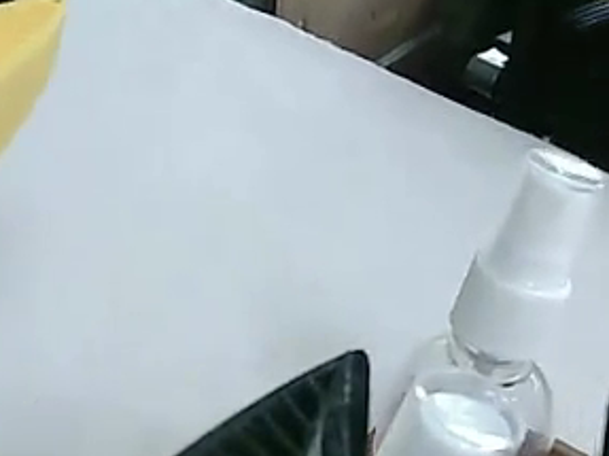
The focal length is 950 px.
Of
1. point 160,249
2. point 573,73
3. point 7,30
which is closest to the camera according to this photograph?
point 7,30

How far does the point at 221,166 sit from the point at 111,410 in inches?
5.44

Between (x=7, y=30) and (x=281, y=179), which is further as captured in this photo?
(x=281, y=179)

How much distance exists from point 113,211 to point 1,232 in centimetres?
4.2

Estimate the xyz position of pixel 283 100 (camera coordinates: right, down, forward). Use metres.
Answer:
(-0.010, -0.062, 0.469)

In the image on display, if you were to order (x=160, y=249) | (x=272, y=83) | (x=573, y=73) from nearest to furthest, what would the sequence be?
(x=160, y=249)
(x=272, y=83)
(x=573, y=73)

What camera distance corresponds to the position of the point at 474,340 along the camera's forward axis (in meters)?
0.200

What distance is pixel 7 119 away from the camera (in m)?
0.179

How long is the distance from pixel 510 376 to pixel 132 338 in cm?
17.8

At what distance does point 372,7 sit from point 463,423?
1.128m

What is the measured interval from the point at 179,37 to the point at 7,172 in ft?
0.436

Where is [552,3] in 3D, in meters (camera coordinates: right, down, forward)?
(0.165, -0.150, 0.623)

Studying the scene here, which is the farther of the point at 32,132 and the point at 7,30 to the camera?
the point at 32,132

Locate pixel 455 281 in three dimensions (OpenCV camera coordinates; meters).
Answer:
(0.062, 0.022, 0.391)

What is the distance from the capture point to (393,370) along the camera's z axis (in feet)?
1.143

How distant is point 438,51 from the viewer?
1.408 metres

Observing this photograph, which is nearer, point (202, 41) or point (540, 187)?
point (540, 187)

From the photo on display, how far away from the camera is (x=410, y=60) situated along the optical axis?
1.356m

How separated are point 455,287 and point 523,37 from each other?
0.325 meters

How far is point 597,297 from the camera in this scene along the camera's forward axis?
396 mm

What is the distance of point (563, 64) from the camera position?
647mm

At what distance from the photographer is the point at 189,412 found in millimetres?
324

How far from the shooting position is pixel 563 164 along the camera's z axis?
7.45 inches
